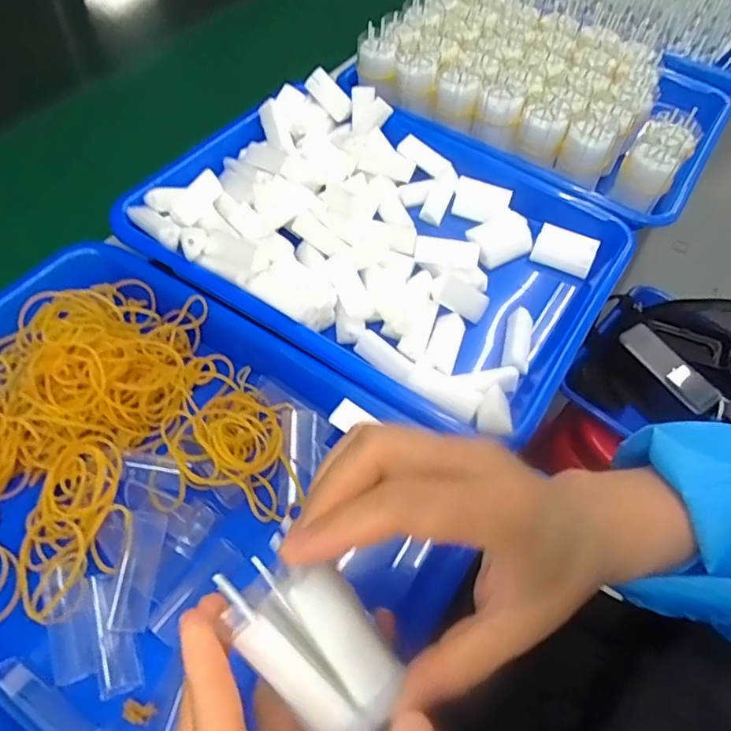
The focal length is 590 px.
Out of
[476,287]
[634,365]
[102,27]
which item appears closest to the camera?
[476,287]

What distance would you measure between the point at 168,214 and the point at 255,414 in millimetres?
178

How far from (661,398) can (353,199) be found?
1.486 feet

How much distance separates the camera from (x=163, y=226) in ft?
1.337

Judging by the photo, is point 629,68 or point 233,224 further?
point 629,68

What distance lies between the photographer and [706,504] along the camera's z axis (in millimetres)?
267

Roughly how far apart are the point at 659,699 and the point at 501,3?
1.983 feet

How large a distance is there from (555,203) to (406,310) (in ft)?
0.584

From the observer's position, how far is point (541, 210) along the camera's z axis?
47.9 cm

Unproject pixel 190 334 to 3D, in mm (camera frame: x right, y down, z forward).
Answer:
(-117, -21, 392)

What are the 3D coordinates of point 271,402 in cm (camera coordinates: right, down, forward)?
(-6.0, 2.3, 37.2)

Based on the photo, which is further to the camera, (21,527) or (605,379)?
(605,379)

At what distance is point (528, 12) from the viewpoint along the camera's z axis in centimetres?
59.0

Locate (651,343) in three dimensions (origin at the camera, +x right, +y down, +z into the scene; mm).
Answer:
(349, -27, 719)

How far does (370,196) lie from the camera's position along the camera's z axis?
18.54 inches

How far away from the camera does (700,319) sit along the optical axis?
0.753m

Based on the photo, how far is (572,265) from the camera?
0.451 m

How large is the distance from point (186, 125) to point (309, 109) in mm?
961

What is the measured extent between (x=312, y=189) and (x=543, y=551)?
1.122 ft

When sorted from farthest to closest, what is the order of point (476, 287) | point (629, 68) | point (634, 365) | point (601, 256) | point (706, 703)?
point (634, 365) → point (629, 68) → point (601, 256) → point (476, 287) → point (706, 703)

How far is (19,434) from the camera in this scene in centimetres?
33.1

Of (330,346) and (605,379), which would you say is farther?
(605,379)

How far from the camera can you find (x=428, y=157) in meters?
0.500
